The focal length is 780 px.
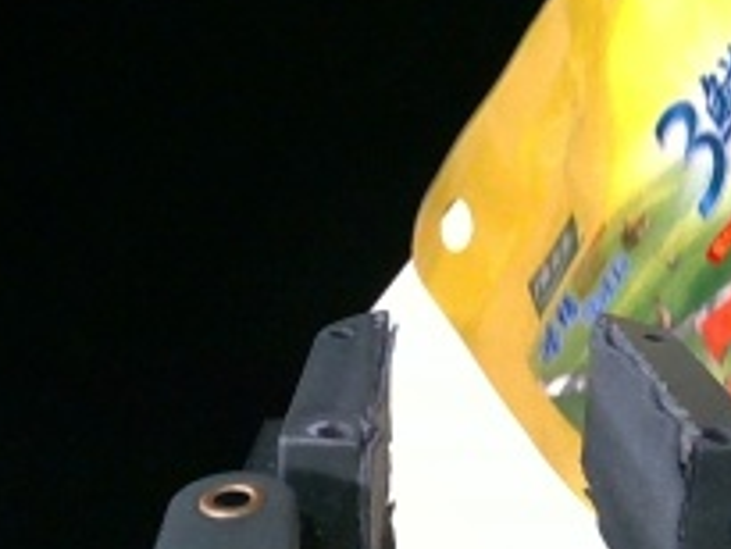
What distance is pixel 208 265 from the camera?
1.04 metres

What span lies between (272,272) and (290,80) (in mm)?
259

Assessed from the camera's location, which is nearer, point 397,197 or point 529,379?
point 529,379

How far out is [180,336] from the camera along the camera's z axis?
3.433ft

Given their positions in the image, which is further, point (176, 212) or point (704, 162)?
point (176, 212)

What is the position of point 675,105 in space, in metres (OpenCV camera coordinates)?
(0.063, -0.034, 0.155)

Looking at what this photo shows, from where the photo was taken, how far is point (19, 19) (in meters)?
0.87

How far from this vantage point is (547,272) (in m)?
0.15

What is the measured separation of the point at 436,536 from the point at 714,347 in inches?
8.76

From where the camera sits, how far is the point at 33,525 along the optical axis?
1.01 metres

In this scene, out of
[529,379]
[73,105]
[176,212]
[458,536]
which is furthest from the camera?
[176,212]

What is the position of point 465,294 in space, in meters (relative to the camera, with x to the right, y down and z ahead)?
(0.020, 0.004, 0.151)

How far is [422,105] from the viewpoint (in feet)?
3.73

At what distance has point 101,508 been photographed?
1.05 meters

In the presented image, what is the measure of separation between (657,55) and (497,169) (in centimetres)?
3.8

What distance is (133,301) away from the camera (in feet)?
3.31

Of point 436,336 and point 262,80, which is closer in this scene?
point 436,336

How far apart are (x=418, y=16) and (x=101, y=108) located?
447 mm

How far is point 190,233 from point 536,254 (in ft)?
2.98

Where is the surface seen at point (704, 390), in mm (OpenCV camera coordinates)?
(36, 12, 80)

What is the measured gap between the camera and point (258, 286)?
108.1 centimetres

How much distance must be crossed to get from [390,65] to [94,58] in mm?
390

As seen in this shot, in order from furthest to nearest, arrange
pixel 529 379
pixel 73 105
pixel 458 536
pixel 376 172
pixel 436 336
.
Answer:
pixel 376 172
pixel 73 105
pixel 436 336
pixel 458 536
pixel 529 379
